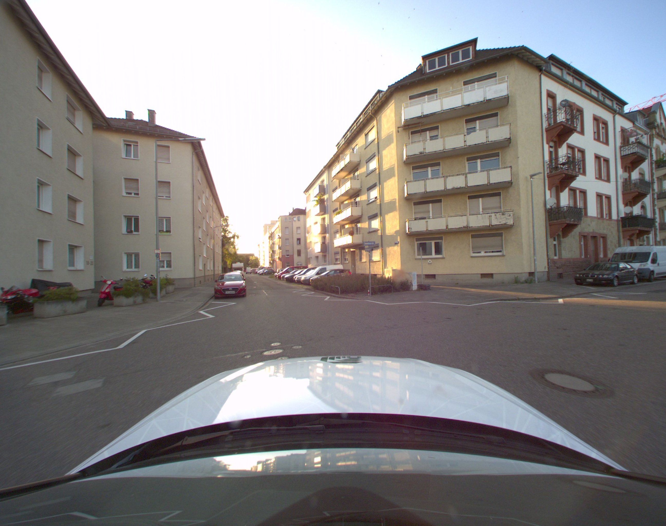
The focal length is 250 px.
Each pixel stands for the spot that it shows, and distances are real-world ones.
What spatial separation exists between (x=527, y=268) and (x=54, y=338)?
2280 centimetres

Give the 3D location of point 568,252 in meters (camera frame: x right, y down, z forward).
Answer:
(18.01, -0.73, 19.45)

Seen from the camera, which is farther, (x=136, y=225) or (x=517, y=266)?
(x=136, y=225)

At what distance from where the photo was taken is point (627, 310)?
736cm

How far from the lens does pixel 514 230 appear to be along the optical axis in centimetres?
1703

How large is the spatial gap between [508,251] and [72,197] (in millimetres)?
27311

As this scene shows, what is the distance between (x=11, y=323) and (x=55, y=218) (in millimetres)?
7514

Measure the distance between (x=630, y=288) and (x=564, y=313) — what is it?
37.3ft

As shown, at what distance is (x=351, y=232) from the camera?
25509mm

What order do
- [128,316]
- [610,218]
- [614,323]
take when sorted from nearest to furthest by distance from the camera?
[614,323]
[128,316]
[610,218]

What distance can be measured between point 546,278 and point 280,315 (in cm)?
1960

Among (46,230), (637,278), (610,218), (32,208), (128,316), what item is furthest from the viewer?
(610,218)

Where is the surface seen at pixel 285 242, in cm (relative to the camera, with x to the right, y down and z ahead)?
(-1584, -589, 7592)

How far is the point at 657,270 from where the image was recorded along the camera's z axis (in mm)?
16800

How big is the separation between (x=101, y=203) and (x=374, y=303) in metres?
23.7

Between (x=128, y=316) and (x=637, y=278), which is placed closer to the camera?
(x=128, y=316)

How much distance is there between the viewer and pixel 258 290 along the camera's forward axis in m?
19.2

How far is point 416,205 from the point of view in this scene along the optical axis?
64.0 ft

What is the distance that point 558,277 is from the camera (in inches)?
736

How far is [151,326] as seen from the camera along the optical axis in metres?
7.89

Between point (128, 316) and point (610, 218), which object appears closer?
point (128, 316)

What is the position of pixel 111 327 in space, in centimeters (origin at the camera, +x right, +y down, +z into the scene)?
(-685, 197, 753)

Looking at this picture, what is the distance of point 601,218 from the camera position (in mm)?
22160
